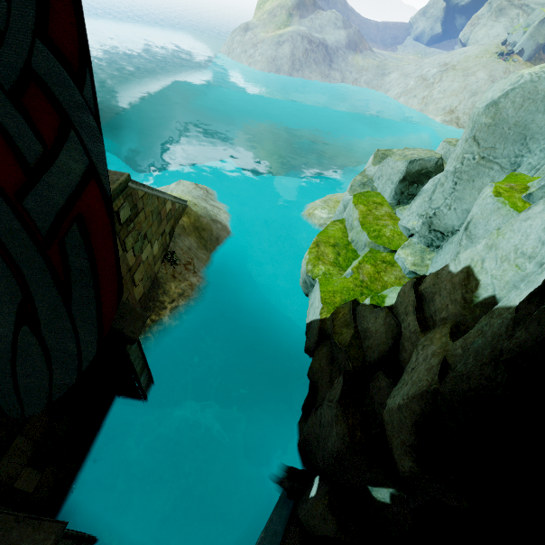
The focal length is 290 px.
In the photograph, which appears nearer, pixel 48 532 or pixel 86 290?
pixel 86 290

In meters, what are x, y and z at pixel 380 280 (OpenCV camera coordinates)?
(3.15, 0.23, 8.39)

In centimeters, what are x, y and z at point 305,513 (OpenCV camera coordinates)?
(63, 461, 544)

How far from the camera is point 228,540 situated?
6482 mm

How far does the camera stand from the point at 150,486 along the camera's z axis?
22.9ft

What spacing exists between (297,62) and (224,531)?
48467mm

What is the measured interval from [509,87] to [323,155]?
96.8ft

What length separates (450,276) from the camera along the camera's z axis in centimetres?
433

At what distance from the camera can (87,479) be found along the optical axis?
6.79 m

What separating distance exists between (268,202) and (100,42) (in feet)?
226

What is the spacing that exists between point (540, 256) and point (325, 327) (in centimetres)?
483

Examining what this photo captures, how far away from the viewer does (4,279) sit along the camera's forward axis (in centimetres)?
190

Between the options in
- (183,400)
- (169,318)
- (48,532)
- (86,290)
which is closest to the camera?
(86,290)

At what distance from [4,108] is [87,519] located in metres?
8.27

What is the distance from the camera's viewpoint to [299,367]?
9821 mm

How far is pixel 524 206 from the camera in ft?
16.0

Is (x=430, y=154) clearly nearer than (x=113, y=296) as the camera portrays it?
No

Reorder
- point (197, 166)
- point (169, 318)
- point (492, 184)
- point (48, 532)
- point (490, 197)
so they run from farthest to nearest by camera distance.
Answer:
point (197, 166) > point (169, 318) > point (492, 184) > point (490, 197) > point (48, 532)

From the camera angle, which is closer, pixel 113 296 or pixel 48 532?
pixel 113 296

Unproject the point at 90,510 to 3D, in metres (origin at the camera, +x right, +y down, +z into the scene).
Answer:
(-4.05, 5.30, 6.41)

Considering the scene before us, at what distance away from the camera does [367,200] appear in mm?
10712

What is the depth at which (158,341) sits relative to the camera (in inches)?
369

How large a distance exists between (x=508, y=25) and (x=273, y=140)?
33.3 meters
